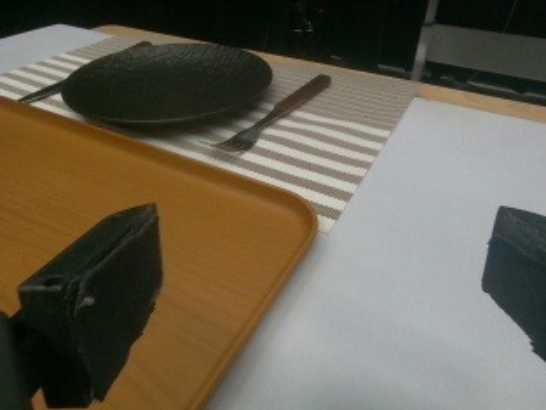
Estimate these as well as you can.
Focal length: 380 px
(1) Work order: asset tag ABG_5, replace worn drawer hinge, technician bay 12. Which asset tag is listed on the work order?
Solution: ABG_5
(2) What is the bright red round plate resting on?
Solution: The plate is black; it's on a striped placemat.
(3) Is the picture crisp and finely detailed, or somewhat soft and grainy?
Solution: Somewhat soft and grainy
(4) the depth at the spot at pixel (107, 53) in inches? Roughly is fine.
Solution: 21
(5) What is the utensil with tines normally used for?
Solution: Picking up and eating food
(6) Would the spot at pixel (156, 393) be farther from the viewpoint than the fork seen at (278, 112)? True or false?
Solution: false
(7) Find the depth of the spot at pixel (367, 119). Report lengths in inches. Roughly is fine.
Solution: 14
